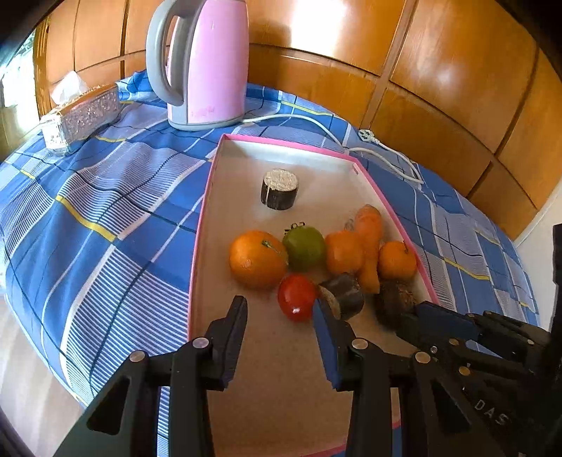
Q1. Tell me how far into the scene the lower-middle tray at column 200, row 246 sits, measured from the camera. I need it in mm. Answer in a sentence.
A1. Looking through the camera, the lower-middle tray at column 200, row 246 is about 133 mm away.

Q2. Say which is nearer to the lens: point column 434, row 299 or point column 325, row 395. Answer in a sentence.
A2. Between point column 434, row 299 and point column 325, row 395, the one that comes first in depth is point column 325, row 395.

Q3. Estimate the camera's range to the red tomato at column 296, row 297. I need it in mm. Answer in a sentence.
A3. The depth at the red tomato at column 296, row 297 is 130 mm.

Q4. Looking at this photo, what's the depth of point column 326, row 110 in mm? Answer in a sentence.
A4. Point column 326, row 110 appears at a camera distance of 411 mm.

